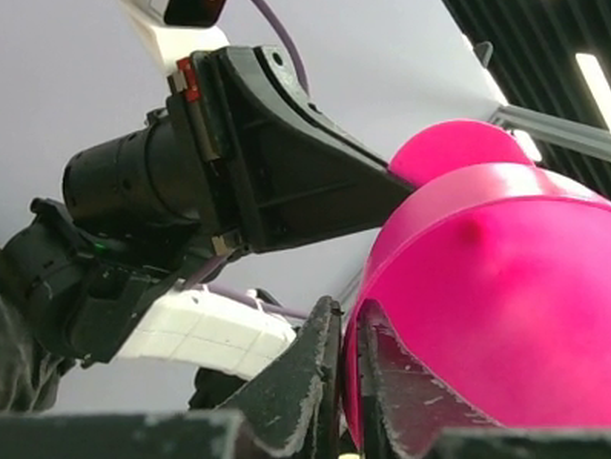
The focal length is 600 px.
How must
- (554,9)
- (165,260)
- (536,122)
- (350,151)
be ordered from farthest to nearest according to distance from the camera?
(554,9)
(536,122)
(165,260)
(350,151)

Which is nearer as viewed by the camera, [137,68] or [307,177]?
[307,177]

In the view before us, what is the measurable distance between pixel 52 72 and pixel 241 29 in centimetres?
22.9

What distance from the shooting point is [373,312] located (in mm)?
128

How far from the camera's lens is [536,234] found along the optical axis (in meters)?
0.162

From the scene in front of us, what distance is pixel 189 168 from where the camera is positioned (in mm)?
293

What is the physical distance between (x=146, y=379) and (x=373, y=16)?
0.617 meters

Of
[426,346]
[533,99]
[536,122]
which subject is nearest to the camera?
[426,346]

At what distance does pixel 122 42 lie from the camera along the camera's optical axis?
2.321 feet

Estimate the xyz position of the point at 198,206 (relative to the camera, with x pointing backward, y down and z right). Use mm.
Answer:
(-295, -11, -51)

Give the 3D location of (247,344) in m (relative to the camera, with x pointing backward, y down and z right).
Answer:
(-0.484, 0.092, -0.045)

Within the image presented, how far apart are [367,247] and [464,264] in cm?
82.4

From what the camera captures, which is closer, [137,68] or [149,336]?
[149,336]

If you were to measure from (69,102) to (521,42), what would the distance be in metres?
2.818

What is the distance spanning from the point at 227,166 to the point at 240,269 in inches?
24.14

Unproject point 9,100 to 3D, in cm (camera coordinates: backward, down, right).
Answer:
(-67.8, -14.1, -32.3)

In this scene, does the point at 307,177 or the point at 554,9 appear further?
the point at 554,9

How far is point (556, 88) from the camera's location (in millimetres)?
3129

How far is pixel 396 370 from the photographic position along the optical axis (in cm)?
9.5

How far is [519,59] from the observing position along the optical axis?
316.0 cm

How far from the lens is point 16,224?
0.728 meters

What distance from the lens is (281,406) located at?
8.1 centimetres

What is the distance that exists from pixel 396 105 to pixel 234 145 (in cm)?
67.0
